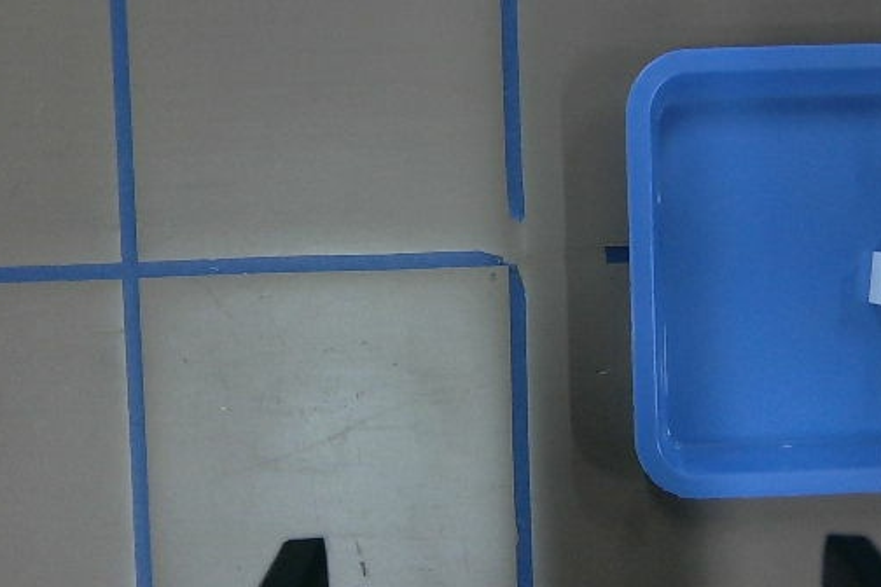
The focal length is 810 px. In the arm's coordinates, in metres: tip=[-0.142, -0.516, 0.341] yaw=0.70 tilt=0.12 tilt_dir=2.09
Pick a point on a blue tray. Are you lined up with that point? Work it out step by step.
Blue tray: pixel (782, 163)
Going straight down, the gripper lands at: (530, 347)
Gap right in the image ~ 0.158 m
Gap up in the image ~ 0.114 m
Image right, in the arm's axes = (cos(yaw), sin(yaw)) = (cos(0.70), sin(0.70)) = (0.765, 0.644)
Image up, in the arm's axes = (-sin(yaw), cos(yaw)) = (-0.644, 0.765)
Move = gap right * image right + gap up * image up = 0.158 * (0.765, 0.644) + 0.114 * (-0.644, 0.765) = (0.047, 0.189) m
New position = tip + move = (-0.142, -0.516) + (0.047, 0.189) = (-0.095, -0.327) m
Distance to move = sqrt(0.047**2 + 0.189**2) = 0.195 m
Lined up (within 0.02 m)? 0.195 >= 0.02, so no
